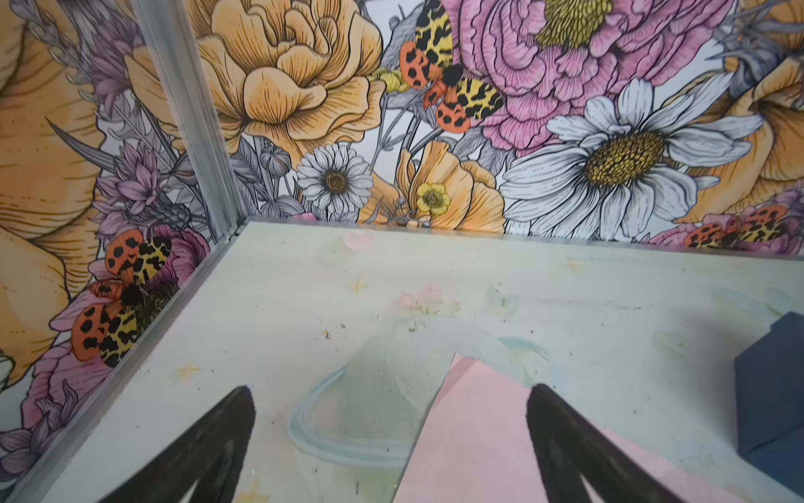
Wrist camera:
Prompt: From the tips of the fingers, how far forward along the approach axis is the thin pale-pink paper sheet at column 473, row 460? In centimetres, please. Digits only.
Response: 7.3

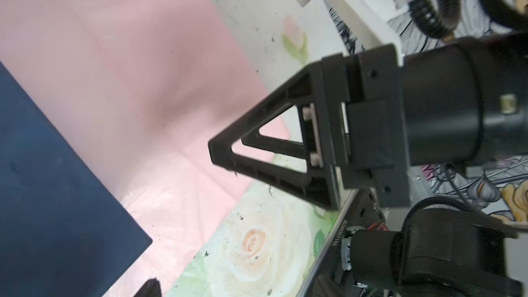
Prompt: From the tips of the fingers, how far forward along the approach axis is the thin pale-pink paper sheet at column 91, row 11? In centimetres, please. Digits only.
Response: 16.8

